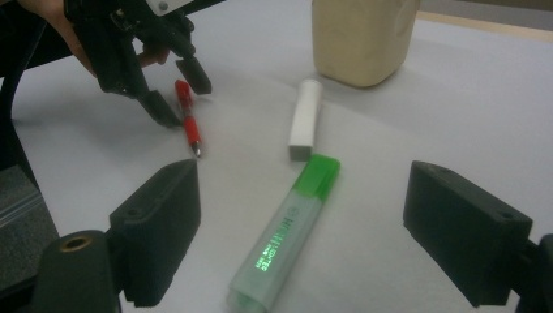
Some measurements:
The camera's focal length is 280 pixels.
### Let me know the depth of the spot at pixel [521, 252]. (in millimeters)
64 millimeters.

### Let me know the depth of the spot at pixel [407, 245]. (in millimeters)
172 millimeters.

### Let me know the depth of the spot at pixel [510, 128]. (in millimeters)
237 millimeters.

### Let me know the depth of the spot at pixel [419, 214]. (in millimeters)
91 millimeters.

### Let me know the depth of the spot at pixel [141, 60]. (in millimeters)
278 millimeters.

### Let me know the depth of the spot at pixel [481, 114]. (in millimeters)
253 millimeters.

